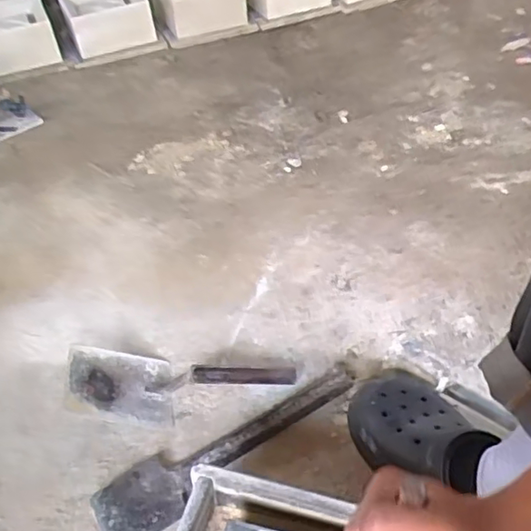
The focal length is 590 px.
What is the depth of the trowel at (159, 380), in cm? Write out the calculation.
Endpoints: (68, 360), (297, 380)
Actual span ≈ 28.9 cm
Span in pixels = √((297 - 68)² + (380 - 360)²) = 230 px
Depth = focal length · actual span / span in pixels = 590 · 28.9 / 230 = 74.1 cm
